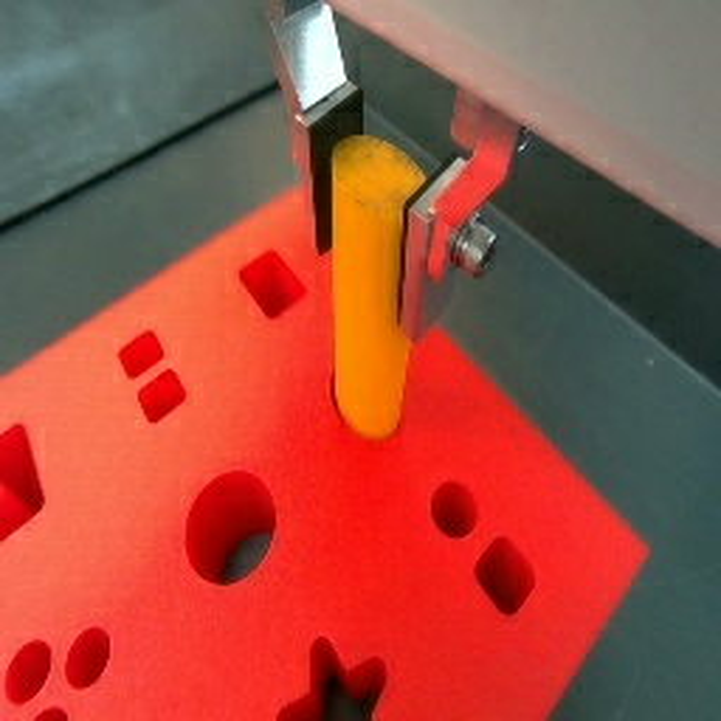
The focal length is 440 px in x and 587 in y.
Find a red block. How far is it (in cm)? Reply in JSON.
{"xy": [452, 567], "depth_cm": 16.3}
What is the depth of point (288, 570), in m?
0.163
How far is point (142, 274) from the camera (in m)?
0.310
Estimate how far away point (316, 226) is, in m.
0.146
